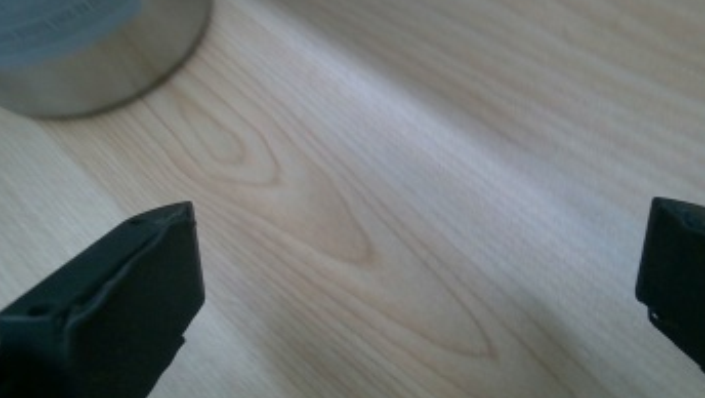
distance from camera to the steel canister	11.6 cm.
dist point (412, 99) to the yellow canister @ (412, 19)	Not in view.
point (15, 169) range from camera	14.2 cm.
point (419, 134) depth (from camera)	13.6 cm.
